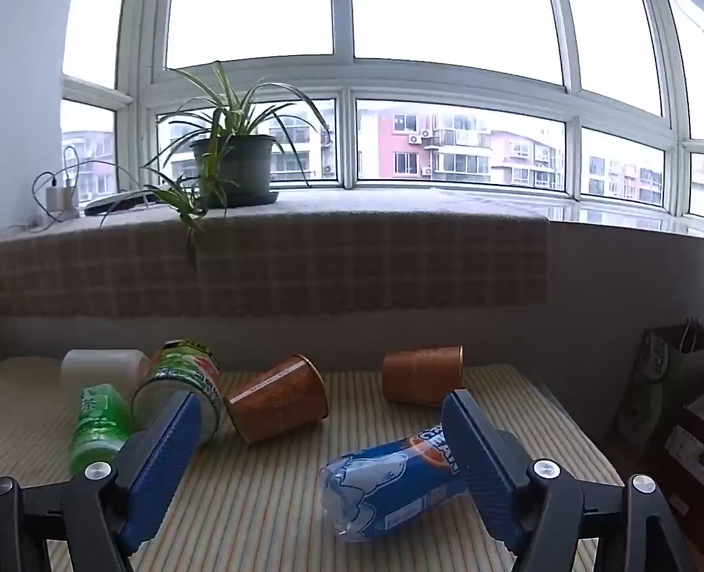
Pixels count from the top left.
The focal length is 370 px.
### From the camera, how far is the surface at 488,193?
118.9 centimetres

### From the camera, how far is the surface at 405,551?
21.1 centimetres

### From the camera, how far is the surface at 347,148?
113.8 centimetres

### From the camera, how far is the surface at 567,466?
27.5 centimetres

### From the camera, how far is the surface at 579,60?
106.6 centimetres

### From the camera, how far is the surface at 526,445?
31.5 centimetres

